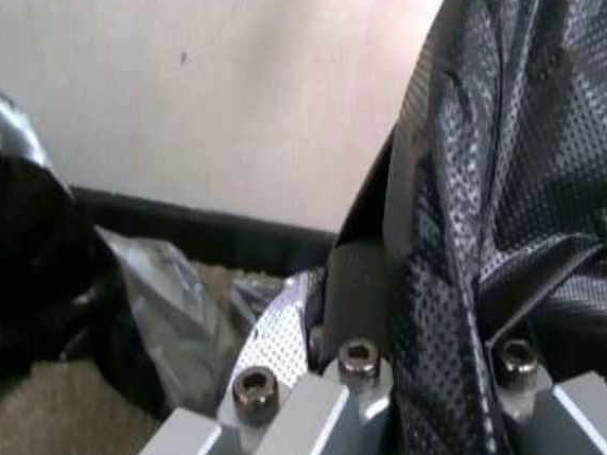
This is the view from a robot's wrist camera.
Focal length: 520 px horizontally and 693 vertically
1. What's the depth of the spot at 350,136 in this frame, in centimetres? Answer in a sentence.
From the viewpoint of this photo, the spot at 350,136 is 45cm away.
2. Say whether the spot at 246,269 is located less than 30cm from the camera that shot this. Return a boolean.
False
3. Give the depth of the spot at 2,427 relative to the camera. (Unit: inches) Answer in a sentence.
The spot at 2,427 is at a depth of 16in.
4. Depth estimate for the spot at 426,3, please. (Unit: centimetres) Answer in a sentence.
Seen from the camera, the spot at 426,3 lies at a depth of 38cm.
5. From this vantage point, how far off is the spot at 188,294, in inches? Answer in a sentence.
From where the picture was taken, the spot at 188,294 is about 15in away.
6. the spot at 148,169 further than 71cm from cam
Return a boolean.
False
